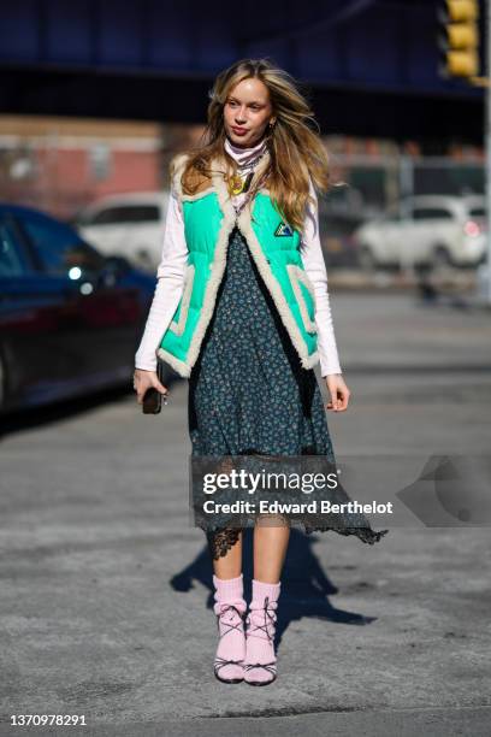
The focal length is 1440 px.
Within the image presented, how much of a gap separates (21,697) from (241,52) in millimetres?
28837

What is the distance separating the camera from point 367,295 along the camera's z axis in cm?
2872

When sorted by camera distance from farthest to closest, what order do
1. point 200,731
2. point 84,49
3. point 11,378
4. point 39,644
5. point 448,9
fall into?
point 84,49 > point 448,9 > point 11,378 > point 39,644 > point 200,731

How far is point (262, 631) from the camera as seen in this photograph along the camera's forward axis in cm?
432

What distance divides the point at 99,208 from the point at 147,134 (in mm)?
39935

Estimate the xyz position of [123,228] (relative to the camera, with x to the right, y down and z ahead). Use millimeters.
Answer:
(-2812, -3227, 33062)

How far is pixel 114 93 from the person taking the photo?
36.6 m

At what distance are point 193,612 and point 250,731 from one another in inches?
52.8

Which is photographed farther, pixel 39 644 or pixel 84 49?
pixel 84 49

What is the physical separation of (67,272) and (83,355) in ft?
1.94

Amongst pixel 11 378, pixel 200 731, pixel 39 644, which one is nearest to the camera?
pixel 200 731

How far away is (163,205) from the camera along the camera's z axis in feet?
109

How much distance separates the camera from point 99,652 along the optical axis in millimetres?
4617

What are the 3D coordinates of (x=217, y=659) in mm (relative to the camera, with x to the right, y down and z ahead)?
(-85, 876, 4328)

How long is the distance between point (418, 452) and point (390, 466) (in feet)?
3.82

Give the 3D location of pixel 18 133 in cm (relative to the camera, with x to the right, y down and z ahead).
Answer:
(-1006, -1043, 6369)

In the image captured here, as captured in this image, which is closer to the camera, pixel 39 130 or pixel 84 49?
pixel 84 49

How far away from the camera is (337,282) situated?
3397cm

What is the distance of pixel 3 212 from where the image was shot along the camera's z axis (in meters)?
9.63

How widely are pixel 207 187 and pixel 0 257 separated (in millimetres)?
5197

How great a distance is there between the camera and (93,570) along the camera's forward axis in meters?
5.76

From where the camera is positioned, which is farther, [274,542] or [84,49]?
[84,49]

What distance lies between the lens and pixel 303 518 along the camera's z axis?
431cm
